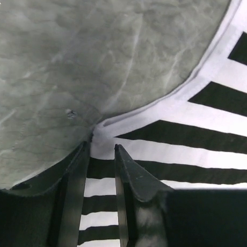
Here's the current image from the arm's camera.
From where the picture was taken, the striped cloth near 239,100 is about 18.4 centimeters away.
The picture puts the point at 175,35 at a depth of 13.9 centimeters.
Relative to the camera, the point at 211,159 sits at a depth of 20.3 centimeters.
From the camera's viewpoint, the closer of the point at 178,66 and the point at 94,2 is the point at 94,2.
